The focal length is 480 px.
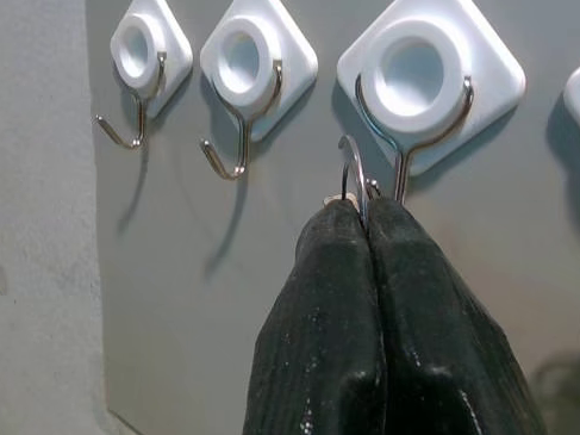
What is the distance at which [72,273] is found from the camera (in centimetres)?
28.3

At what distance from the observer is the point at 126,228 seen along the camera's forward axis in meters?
0.23

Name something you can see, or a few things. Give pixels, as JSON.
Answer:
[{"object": "thin metal key ring", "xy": [350, 167]}]

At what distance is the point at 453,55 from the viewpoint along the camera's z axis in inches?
4.44

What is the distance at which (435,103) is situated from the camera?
0.12m

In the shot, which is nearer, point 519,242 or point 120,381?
point 519,242

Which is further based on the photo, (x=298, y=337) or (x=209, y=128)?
(x=209, y=128)

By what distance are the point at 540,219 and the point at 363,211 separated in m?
0.04

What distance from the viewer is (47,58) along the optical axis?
10.08 inches

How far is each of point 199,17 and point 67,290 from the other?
19.2cm

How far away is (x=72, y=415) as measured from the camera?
12.65 inches

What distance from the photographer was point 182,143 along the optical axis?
192 millimetres

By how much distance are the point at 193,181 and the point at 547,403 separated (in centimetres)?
14.1

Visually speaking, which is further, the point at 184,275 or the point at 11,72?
the point at 11,72

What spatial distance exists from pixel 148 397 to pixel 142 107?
0.14m

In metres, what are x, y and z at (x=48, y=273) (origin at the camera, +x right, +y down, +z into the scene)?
(-0.148, 0.034, 0.305)

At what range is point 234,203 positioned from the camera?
0.586 ft

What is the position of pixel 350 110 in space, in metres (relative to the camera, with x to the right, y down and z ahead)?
(0.018, -0.031, 0.138)
